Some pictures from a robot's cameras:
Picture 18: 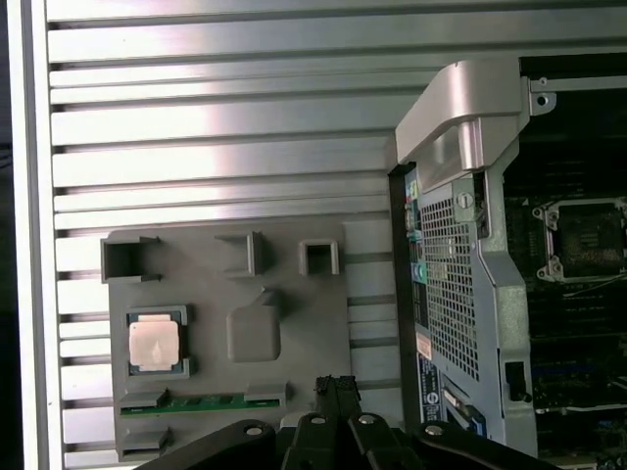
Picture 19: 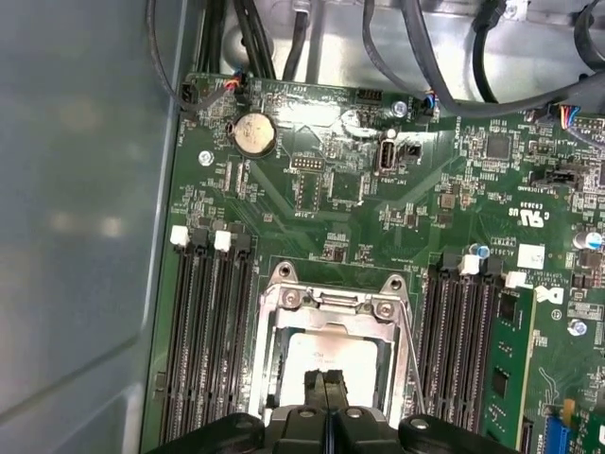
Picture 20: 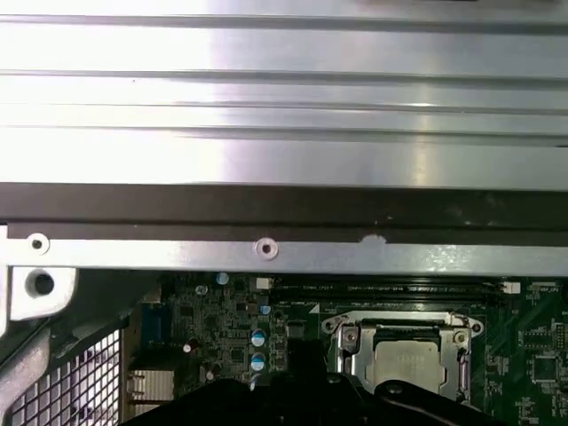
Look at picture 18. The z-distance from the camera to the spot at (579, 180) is 0.351 metres.
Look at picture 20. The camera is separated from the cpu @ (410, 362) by 0.214 metres.
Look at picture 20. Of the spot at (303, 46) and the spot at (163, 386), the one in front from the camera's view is the spot at (163, 386).
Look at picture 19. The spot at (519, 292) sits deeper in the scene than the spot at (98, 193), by 0.031 metres.
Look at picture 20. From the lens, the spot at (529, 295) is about 0.224 metres away.
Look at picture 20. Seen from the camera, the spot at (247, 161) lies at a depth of 0.249 metres.
